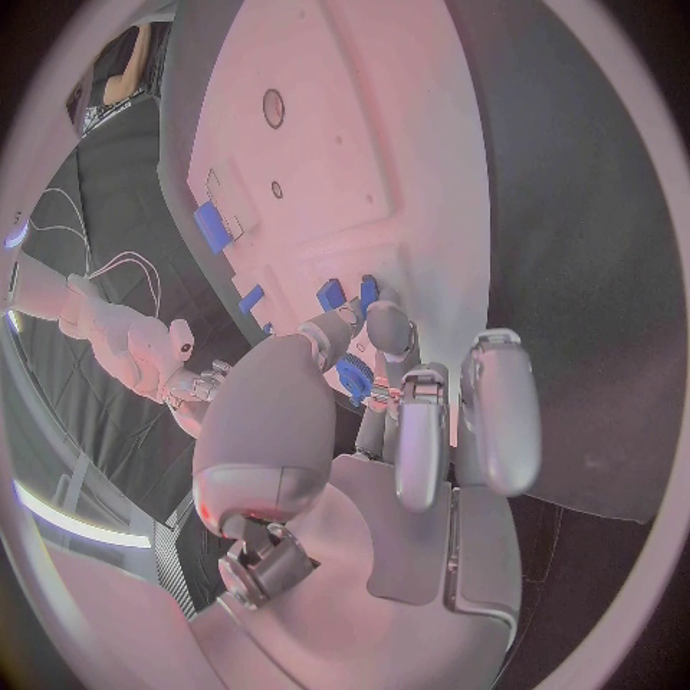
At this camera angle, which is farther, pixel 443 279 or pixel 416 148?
pixel 443 279

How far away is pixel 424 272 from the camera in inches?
4.32

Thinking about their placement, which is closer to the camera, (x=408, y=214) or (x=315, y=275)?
(x=408, y=214)

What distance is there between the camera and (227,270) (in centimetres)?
36.0

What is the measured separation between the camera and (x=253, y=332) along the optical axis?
0.54 metres

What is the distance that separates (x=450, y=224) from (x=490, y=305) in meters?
0.05

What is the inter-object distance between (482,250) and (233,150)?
0.21 meters

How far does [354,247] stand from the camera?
130 mm

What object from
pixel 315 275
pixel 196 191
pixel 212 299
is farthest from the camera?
pixel 212 299

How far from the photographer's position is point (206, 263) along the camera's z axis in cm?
45.4

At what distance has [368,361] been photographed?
219mm

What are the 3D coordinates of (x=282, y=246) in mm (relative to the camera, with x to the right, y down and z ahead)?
(-67, -82, 180)

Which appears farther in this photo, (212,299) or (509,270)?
(212,299)

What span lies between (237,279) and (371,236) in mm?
276

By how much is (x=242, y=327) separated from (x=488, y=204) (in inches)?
26.79

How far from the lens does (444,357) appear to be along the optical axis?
0.14m

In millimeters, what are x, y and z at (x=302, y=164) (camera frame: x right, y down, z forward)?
(-30, -95, 102)

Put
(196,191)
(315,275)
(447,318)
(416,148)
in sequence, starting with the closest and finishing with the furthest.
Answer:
(416,148)
(447,318)
(315,275)
(196,191)

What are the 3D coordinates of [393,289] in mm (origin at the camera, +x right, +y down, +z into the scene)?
(29, -31, 124)

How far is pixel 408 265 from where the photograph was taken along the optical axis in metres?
0.11

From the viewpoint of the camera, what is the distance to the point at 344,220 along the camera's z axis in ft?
0.37

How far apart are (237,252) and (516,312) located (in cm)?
33.9

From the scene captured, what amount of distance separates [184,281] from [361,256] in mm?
1163
